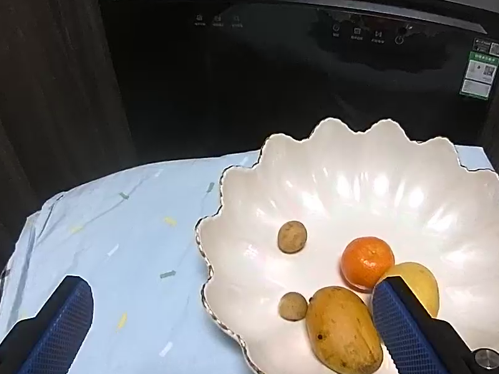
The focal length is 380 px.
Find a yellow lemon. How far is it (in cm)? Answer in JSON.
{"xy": [421, 282], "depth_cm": 24.0}
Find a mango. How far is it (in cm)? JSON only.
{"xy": [343, 332], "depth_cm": 24.5}
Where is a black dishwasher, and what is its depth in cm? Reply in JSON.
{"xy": [299, 63], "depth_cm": 50.6}
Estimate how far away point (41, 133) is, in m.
0.538
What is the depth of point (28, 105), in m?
0.499
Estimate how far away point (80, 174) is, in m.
0.654
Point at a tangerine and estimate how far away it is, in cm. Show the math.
Position in the image: (368, 263)
Endpoints: (344, 279), (387, 243)
Size in pixels = √((387 - 344)² + (279 - 243)²) = 56 px
True size ≈ 4.5 cm
Distance from the camera = focal length × true size / size in pixels = 380 × 4.5 / 56 = 30.5 cm
